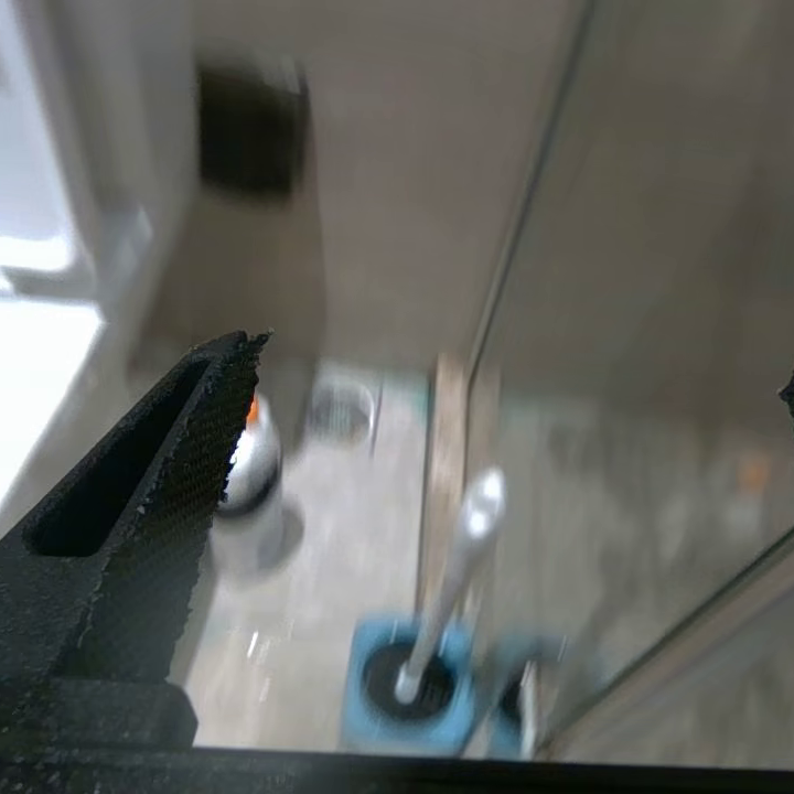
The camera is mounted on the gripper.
the floor drain width - 0.082 m
viewer distance to the floor drain - 0.948 m
